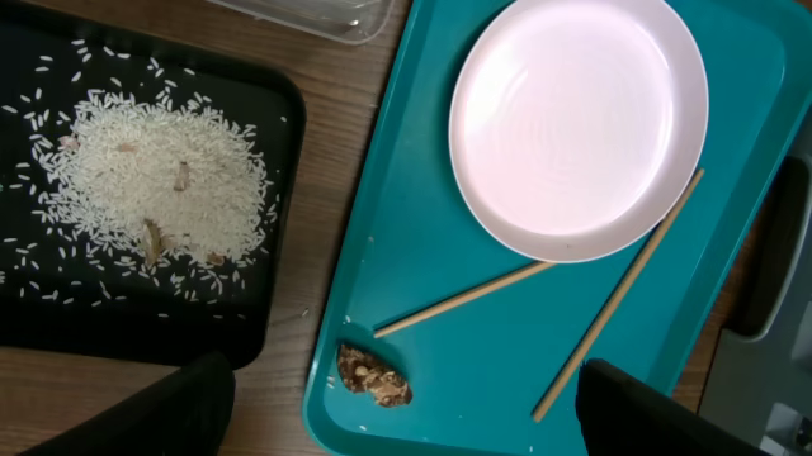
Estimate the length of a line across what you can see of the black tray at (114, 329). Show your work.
Actual size ~ 20.8 cm
Edges: (117, 358), (155, 38)
Size in the image = sqrt((155 - 117)**2 + (358 - 38)**2) = 322 px
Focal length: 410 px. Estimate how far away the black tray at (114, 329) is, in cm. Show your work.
Distance from the camera = focal length * actual size / size in the image = 410 * 20.8 / 322 = 26.5 cm
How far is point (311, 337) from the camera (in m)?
0.304
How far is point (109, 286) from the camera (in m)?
0.269
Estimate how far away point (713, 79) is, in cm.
30.2
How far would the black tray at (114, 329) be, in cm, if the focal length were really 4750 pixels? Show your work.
Distance from the camera = focal length * actual size / size in the image = 4750 * 20.8 / 322 = 306.8 cm
